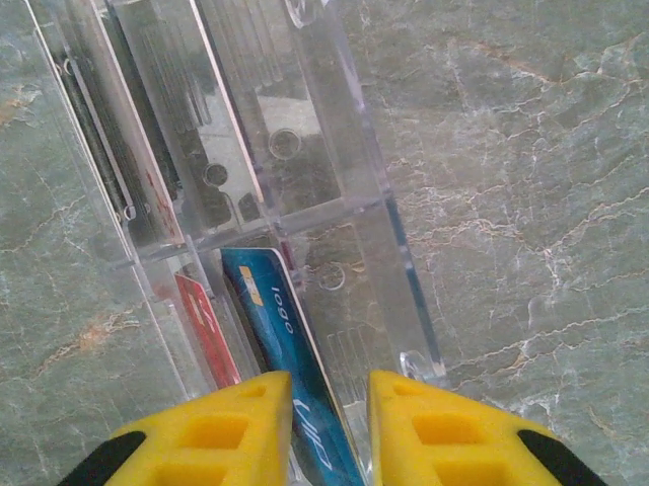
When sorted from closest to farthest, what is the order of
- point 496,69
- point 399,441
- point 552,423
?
point 399,441, point 496,69, point 552,423

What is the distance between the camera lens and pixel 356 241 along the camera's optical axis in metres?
0.174

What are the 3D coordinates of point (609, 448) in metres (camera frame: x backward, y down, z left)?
(-0.192, 0.102, -0.138)

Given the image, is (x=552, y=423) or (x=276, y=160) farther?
(x=552, y=423)

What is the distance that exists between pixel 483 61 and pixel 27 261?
212 millimetres

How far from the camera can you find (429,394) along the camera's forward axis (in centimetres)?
7.7

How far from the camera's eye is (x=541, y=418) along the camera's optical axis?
18.9 centimetres

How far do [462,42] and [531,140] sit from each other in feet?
0.166

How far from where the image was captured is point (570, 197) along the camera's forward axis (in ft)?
0.567

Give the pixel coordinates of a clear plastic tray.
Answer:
(274, 122)

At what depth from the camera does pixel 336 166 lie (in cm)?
16.8

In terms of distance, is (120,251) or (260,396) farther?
(120,251)

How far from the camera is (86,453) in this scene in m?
0.186

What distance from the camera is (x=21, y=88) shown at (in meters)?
0.159

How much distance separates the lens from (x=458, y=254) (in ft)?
0.577

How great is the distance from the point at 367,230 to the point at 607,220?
108 mm

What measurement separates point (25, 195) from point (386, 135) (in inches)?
6.10

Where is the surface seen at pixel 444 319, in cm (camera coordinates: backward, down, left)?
(-18.0, 3.6, -5.3)
